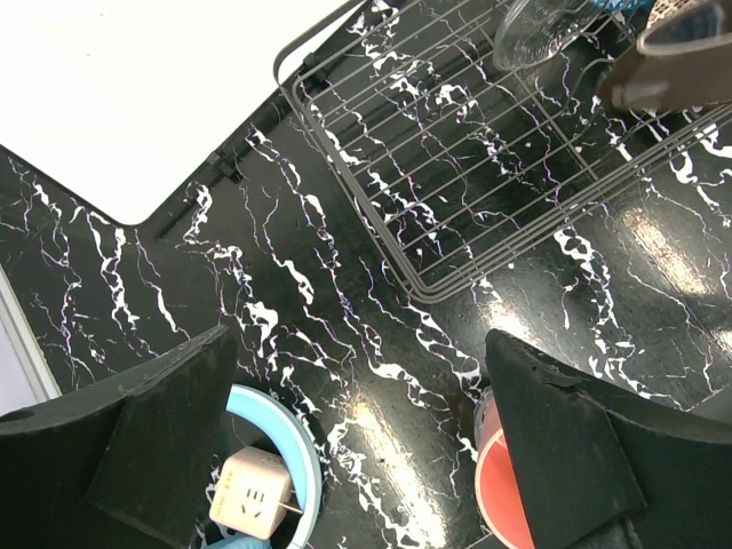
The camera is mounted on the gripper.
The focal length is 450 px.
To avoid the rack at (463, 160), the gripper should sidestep left.
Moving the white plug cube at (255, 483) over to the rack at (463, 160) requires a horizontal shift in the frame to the right.
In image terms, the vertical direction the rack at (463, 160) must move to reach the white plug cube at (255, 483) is down.
